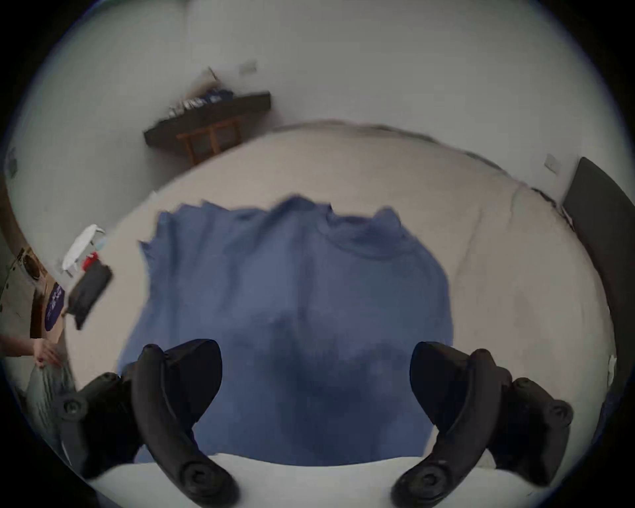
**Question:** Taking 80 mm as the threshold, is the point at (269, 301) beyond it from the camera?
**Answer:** Yes.

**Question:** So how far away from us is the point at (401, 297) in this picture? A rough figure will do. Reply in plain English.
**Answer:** Roughly 187 mm from the viewpoint.

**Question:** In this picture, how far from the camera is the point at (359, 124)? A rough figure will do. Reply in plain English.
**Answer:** It's roughly 939 mm from the lens.

